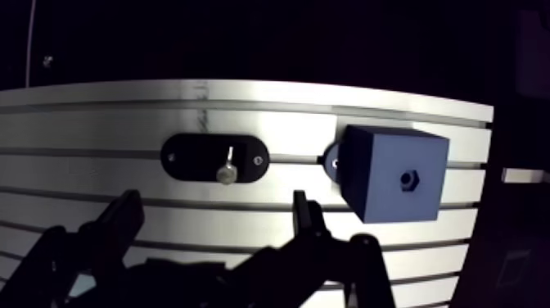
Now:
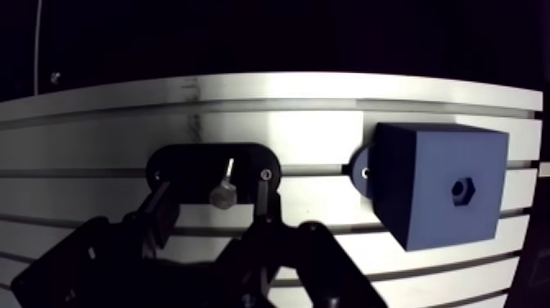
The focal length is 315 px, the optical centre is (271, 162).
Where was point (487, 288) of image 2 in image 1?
[439, 269]
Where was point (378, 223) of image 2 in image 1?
[345, 204]
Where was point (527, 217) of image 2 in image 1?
[475, 210]
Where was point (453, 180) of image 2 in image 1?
[401, 172]
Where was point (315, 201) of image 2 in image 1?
[295, 183]
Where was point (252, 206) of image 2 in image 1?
[245, 185]
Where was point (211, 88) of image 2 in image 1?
[218, 90]
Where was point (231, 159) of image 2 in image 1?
[231, 147]
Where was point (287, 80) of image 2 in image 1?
[278, 88]
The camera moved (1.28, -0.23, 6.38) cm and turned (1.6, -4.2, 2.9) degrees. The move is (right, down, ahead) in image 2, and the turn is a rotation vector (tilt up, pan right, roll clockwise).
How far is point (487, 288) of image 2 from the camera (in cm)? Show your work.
In image 1: (439, 269)
Lens distortion: too large to triangulate
Depth by eye ≈ 26.3 cm
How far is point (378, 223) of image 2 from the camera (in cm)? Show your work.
In image 1: (345, 204)
Lens distortion: too large to triangulate
Depth by eye ≈ 25.0 cm
